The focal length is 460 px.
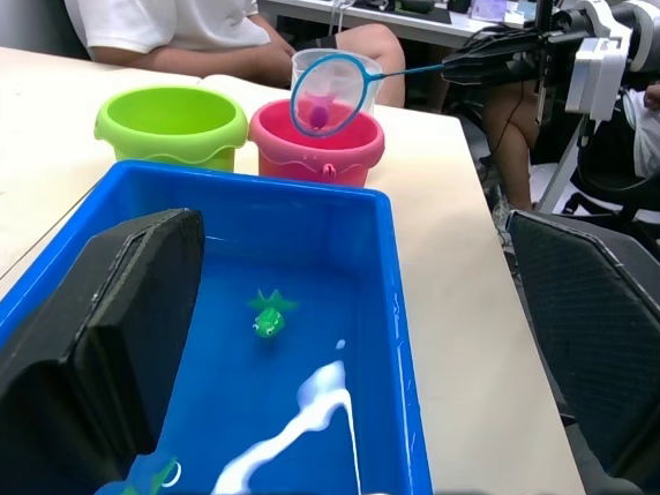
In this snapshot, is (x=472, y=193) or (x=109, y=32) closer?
(x=472, y=193)

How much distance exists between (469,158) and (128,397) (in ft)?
1.679

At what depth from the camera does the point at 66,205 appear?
400 millimetres

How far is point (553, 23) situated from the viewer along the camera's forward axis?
0.362 m

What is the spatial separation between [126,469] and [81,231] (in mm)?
222

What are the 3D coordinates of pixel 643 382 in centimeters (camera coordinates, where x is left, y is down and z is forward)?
(-4.2, 1.8, 6.1)

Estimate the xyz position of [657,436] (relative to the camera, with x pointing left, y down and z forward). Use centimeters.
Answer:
(-4.4, 2.6, 6.1)

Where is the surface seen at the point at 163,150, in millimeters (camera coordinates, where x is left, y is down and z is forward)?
(122, -70, 327)

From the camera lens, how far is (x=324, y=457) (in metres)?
0.234

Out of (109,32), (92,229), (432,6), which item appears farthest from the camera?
(432,6)

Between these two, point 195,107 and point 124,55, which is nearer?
point 195,107

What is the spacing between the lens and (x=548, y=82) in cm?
37.5

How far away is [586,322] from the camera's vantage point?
0.234 ft

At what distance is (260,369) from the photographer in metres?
0.271

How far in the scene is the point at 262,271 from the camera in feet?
1.111

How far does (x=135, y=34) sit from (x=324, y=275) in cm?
62.1

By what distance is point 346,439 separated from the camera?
24.3cm

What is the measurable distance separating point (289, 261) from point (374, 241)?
0.079 metres

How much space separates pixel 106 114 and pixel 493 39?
33.3 centimetres

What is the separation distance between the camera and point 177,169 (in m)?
0.314

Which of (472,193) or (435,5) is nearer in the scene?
(472,193)

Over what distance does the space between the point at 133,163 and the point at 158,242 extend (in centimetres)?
27.1

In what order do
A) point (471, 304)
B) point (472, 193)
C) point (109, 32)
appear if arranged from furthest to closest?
point (109, 32), point (472, 193), point (471, 304)
